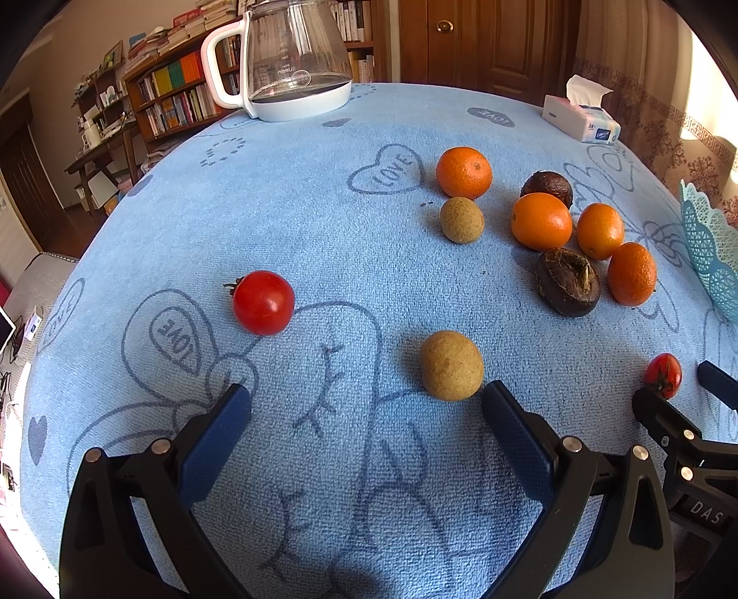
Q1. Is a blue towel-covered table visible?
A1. Yes

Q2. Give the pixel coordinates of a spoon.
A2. No spoon in this image

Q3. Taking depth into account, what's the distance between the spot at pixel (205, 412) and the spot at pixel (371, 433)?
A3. About 7.2 cm

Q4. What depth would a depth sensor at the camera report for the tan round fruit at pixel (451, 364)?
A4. About 9.7 cm

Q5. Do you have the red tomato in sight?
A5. Yes

